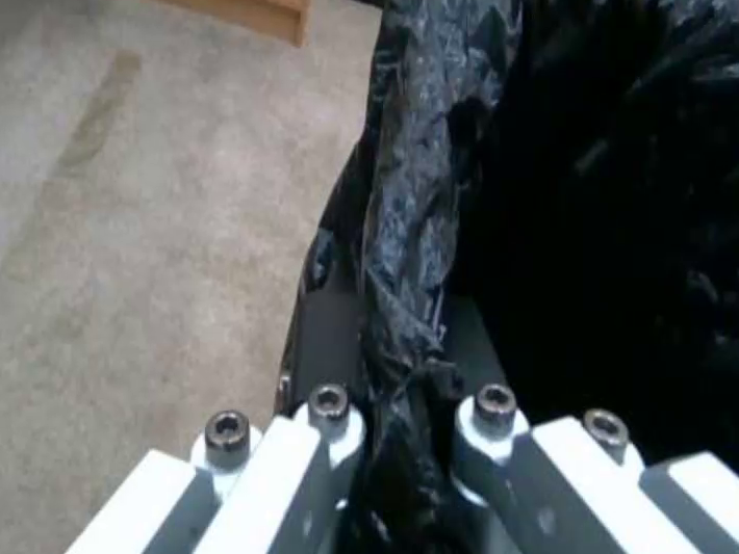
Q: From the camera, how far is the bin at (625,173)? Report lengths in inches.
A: 7.8
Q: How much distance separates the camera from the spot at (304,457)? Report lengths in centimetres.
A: 8.0
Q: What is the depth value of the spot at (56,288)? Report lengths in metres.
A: 0.505
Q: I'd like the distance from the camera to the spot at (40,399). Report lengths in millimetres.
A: 430
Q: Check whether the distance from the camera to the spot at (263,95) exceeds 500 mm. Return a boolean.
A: true
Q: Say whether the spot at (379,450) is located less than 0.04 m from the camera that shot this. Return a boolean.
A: false
